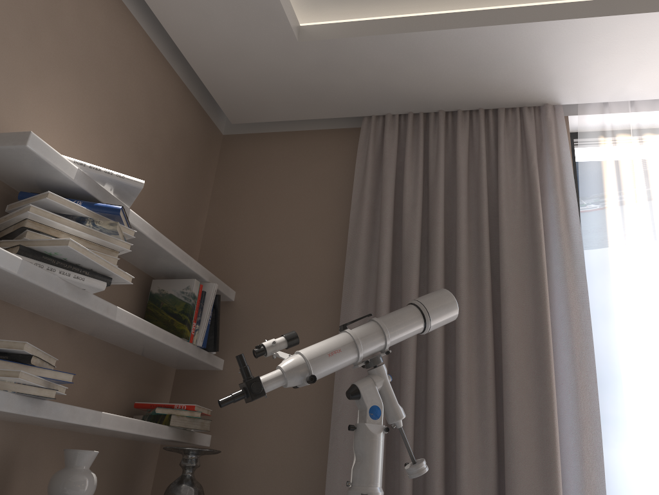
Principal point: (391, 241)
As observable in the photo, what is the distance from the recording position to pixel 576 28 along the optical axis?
228 centimetres

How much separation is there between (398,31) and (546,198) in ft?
3.22

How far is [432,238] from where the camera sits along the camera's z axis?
250cm

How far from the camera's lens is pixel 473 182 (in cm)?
266

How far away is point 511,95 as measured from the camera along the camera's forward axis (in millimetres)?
2684

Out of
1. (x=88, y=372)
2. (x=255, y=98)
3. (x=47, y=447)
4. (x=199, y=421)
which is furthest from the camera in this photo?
(x=255, y=98)

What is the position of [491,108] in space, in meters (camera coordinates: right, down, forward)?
(0.49, -0.65, 2.78)

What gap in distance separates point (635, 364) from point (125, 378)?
201 cm

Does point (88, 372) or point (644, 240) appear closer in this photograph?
point (88, 372)

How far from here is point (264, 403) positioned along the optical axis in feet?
8.11

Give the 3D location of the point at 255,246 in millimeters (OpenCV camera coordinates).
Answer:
(-672, 23, 2797)

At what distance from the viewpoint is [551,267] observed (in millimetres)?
2419

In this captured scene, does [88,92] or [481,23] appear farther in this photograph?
[481,23]

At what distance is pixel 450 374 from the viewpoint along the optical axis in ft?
7.57

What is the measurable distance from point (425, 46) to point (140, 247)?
141cm

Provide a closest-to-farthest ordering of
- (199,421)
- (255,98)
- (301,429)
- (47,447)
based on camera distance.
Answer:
(47,447), (199,421), (301,429), (255,98)

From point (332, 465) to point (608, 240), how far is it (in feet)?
4.89

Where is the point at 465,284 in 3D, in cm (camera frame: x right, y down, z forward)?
(31, 18, 237)

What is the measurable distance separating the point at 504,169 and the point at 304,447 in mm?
1499

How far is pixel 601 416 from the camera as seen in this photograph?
2.17 m

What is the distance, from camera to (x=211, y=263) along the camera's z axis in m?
2.80

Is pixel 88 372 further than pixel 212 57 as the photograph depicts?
No

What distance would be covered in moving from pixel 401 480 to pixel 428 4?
194cm
